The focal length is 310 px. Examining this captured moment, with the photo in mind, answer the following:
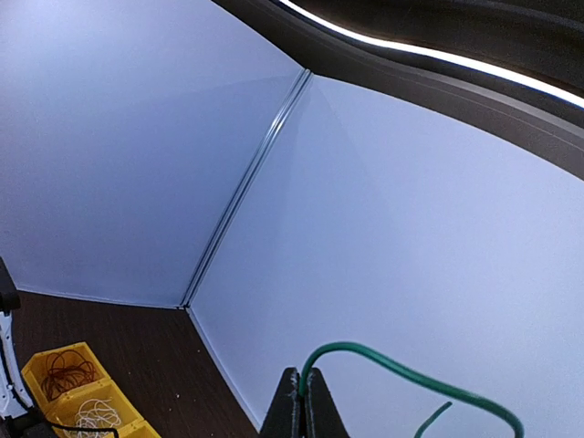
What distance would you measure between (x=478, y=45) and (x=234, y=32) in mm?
2197

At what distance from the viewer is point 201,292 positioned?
42.03 inches

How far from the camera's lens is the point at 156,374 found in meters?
0.713

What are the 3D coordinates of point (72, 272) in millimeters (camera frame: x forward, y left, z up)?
(778, 696, -172)

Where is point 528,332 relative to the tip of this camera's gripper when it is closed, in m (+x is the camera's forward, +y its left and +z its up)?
(0.323, -0.410, -0.150)

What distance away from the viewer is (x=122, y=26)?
564 millimetres

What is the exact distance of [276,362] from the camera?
77.1 cm

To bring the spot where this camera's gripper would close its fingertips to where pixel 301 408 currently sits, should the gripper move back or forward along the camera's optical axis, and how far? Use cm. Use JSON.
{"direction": "back", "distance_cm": 1.7}

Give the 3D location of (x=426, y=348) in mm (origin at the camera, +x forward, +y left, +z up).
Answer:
(537, -256, -259)

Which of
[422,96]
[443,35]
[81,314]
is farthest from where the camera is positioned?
[422,96]

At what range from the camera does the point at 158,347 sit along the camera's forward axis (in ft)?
2.659

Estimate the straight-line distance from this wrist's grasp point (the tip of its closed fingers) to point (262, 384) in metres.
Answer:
0.812

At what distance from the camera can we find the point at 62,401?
41.1 cm

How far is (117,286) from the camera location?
0.905 meters

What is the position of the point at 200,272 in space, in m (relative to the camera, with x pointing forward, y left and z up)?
(1.076, 0.349, -0.201)

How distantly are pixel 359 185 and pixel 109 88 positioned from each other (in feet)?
2.200

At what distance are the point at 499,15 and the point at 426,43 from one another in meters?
0.867

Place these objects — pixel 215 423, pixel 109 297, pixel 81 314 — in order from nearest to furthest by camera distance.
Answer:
1. pixel 215 423
2. pixel 81 314
3. pixel 109 297

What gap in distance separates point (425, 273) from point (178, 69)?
768 mm

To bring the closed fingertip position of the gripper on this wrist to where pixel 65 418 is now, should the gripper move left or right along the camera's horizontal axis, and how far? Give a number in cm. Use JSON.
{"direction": "left", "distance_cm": 48.5}

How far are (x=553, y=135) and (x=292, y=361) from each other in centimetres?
265.0

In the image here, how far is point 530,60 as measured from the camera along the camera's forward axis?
64.24 inches

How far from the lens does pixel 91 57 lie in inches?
21.95

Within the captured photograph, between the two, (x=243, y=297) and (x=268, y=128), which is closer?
(x=243, y=297)

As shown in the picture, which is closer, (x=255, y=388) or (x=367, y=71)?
(x=255, y=388)

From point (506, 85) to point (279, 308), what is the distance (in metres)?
2.335

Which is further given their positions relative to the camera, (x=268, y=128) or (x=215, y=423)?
(x=268, y=128)
